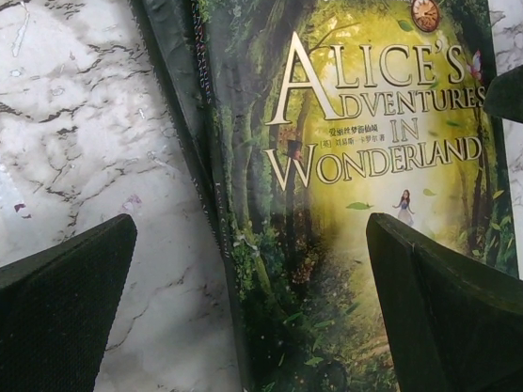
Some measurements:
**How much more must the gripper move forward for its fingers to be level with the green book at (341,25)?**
approximately 7.0 cm

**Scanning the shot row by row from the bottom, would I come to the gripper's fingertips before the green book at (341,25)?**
yes

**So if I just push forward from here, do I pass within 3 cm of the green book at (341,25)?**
no

